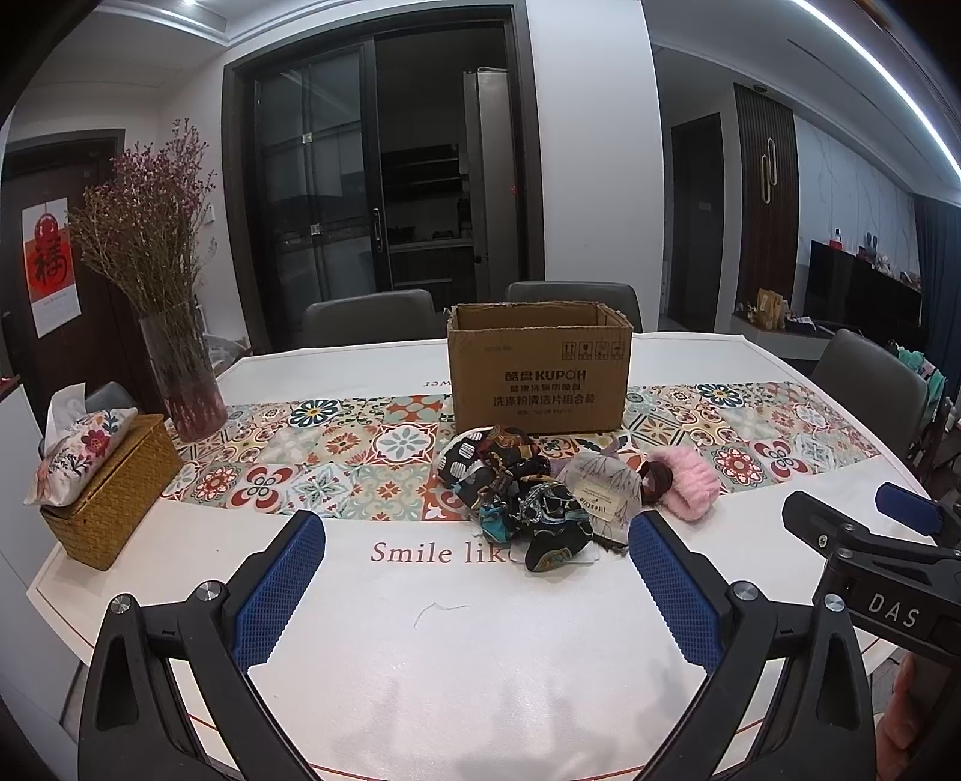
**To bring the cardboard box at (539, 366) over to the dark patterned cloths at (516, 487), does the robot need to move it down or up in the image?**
Down.

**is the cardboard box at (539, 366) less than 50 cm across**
Yes.

